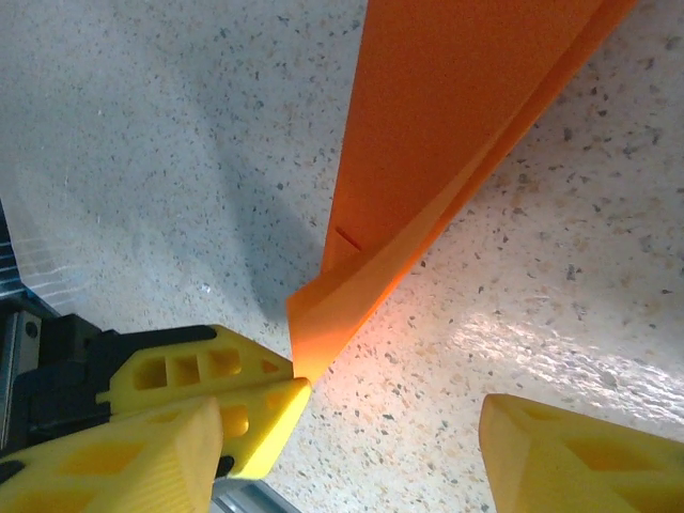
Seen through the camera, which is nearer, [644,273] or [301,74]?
[644,273]

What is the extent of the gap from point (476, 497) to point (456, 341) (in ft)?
0.21

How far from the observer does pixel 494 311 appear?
136 millimetres

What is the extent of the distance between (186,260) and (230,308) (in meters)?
0.05

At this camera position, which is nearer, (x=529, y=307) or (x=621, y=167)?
(x=621, y=167)

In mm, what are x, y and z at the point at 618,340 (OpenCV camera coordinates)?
(76, 22, 114)

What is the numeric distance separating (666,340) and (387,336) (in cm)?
9.0

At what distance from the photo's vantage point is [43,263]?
491mm

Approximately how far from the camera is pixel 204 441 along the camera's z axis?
0.09 metres

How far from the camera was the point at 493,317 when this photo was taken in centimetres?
13.6

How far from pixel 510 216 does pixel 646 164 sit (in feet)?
0.12

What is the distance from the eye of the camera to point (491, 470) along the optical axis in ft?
0.29

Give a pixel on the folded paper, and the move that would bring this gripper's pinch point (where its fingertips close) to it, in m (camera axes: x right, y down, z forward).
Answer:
(449,139), offset (0.032, -0.072, 0.037)

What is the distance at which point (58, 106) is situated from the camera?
0.34m

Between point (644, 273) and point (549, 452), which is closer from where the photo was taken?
point (549, 452)

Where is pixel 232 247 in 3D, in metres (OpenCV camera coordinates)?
(-0.059, -0.007, 0.224)

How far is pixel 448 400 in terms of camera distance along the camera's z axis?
156 mm

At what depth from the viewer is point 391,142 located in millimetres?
143
